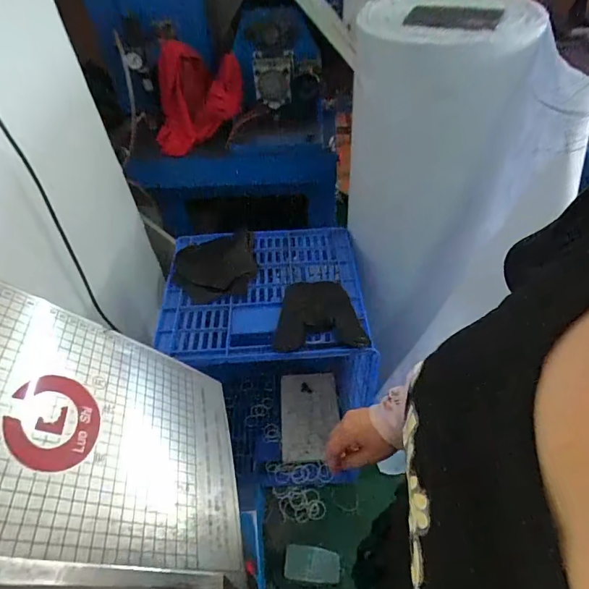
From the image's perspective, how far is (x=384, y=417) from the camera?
1.712ft

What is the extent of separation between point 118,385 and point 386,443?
319mm

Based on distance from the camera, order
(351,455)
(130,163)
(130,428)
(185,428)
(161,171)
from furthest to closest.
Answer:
1. (161,171)
2. (130,163)
3. (351,455)
4. (185,428)
5. (130,428)

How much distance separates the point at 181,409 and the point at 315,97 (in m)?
0.987

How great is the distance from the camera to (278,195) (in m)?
1.483

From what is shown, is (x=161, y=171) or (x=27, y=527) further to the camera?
(x=161, y=171)

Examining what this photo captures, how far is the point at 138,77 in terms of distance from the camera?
3.559 ft

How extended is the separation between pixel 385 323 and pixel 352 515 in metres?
0.559

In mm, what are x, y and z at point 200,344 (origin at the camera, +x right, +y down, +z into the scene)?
(-189, 99, 857)

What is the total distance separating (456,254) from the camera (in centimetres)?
95.5

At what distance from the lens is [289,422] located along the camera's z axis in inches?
53.39

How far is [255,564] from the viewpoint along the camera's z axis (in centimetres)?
95.5

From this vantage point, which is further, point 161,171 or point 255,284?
point 161,171

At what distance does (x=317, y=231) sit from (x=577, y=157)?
0.551 m

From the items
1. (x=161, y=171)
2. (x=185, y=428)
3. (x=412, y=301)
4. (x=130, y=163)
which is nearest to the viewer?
(x=185, y=428)

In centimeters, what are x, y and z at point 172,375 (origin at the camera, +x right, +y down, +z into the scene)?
(-13.5, 8.9, 47.5)

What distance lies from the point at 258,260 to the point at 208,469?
2.158ft

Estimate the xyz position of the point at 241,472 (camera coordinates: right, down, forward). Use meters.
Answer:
(-0.155, 0.518, 1.250)

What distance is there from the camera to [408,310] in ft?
3.438

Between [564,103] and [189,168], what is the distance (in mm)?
959

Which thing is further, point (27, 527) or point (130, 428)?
point (130, 428)

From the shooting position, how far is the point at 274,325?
2.866 ft

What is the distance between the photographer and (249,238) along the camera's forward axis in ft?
3.438
